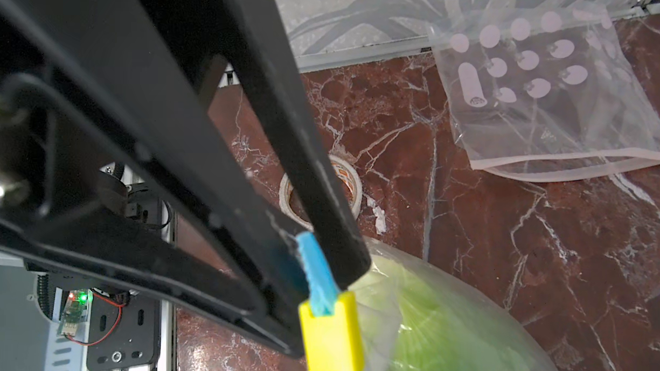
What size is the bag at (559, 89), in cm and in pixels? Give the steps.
True size ≈ 23.7 cm
Edge pixels: (449, 107), (636, 78)
Apparent size = √((636 - 449)² + (107 - 78)²) = 189 px
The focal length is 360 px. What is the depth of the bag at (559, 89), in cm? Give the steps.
Distance from the camera = focal length × true size / apparent size = 360 × 23.7 / 189 = 45.1 cm
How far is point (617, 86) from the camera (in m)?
0.429
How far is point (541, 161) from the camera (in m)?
0.419
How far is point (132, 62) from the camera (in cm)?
5.6
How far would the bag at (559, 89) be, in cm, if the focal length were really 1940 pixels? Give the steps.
Distance from the camera = focal length × true size / apparent size = 1940 × 23.7 / 189 = 243.3 cm
